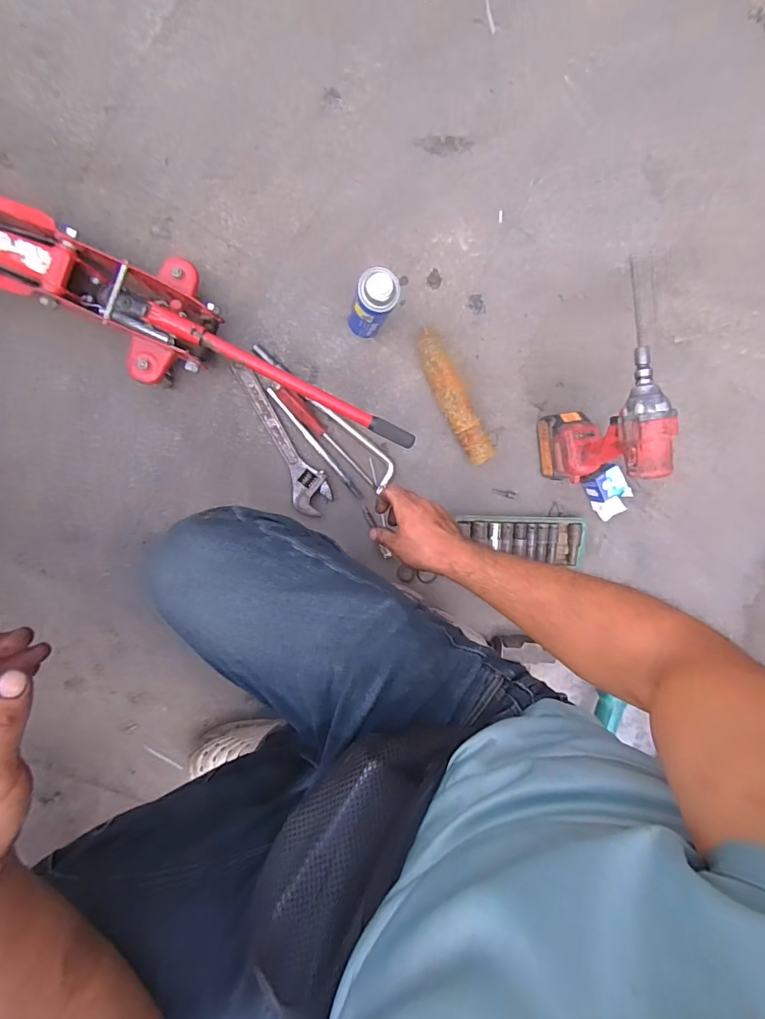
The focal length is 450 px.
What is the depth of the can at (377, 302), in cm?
67.5
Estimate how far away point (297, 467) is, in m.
0.736
